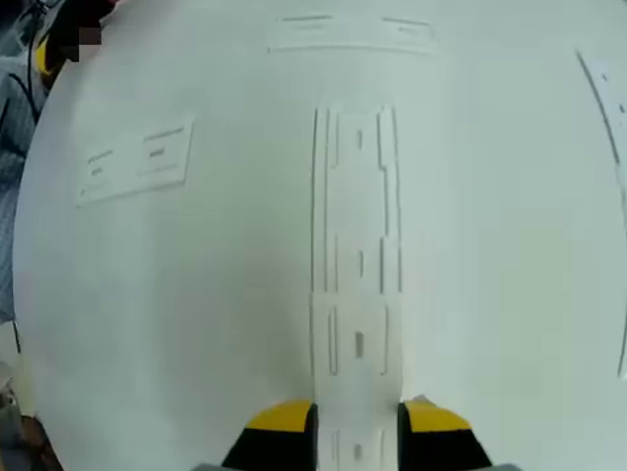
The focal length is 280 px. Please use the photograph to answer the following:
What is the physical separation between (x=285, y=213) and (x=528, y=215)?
5.10 inches

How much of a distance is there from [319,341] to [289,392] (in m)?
0.032

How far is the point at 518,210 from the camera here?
11.9cm

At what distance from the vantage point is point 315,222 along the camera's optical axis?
0.419 ft

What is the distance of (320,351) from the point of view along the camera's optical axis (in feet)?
0.393

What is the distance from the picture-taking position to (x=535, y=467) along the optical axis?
0.093m

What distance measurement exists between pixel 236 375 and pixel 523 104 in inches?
9.14

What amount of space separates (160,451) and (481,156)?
0.879 ft

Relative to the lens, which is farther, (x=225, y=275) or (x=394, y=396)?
(x=225, y=275)

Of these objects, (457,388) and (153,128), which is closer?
(457,388)

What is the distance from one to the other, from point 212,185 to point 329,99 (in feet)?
0.245

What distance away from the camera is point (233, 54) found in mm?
147

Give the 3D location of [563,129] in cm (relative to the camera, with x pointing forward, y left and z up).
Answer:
(12.2, -16.3, 8.1)

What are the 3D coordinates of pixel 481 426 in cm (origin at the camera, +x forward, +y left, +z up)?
(10.6, -9.1, -10.5)

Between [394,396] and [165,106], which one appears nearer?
[394,396]

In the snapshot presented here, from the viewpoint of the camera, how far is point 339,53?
0.140m

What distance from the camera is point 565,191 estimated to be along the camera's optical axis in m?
0.117

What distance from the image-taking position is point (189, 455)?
12.0 centimetres

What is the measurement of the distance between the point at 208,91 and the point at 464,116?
0.148 meters

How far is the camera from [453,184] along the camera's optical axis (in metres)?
0.124

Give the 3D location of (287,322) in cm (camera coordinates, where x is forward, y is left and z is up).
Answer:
(12.4, 1.3, -4.0)
